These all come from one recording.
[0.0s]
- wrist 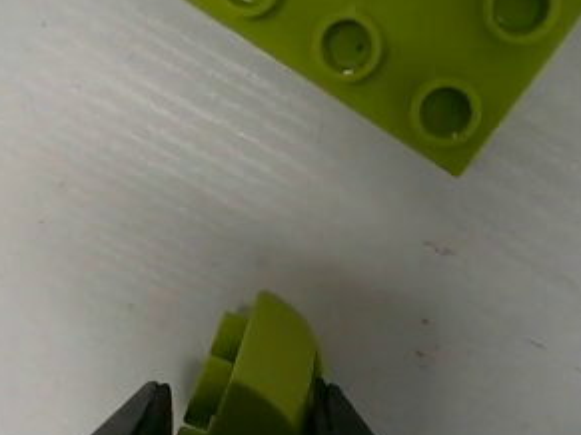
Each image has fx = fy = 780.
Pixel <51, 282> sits 0.156 metres from the camera.
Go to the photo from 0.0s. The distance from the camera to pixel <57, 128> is 0.145 metres.
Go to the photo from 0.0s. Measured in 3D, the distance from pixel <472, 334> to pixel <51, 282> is 0.083 metres.
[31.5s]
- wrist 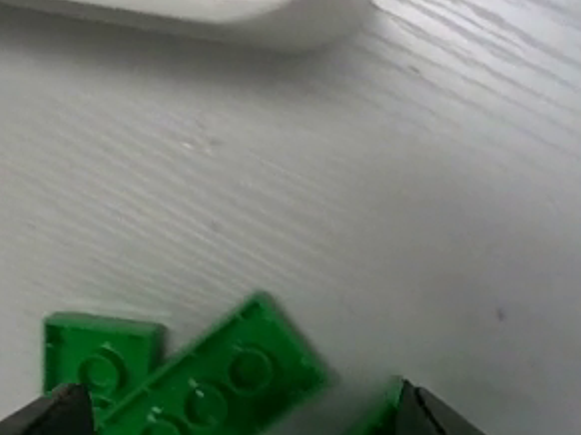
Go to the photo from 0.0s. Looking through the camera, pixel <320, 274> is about 0.143 metres away.
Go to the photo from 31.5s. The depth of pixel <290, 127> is 0.214 metres.
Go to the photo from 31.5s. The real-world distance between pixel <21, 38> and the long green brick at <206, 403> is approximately 0.115 metres.
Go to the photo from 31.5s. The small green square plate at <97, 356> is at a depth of 0.220 metres.
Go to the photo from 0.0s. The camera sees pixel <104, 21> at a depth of 0.136 metres.
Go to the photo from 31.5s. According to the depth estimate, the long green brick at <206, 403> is 0.213 metres from the camera.
